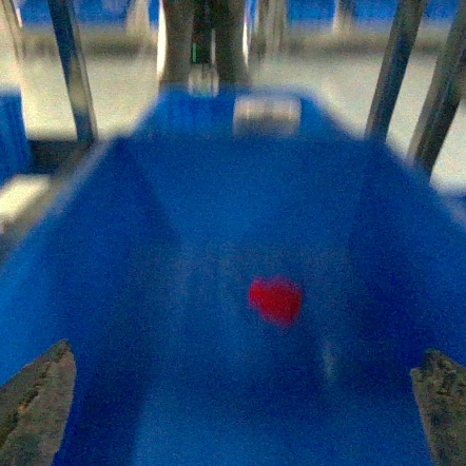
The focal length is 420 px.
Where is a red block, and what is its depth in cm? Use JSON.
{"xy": [275, 297], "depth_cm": 48.4}
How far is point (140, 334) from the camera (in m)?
0.479
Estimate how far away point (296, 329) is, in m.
0.483
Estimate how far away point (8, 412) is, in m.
0.073
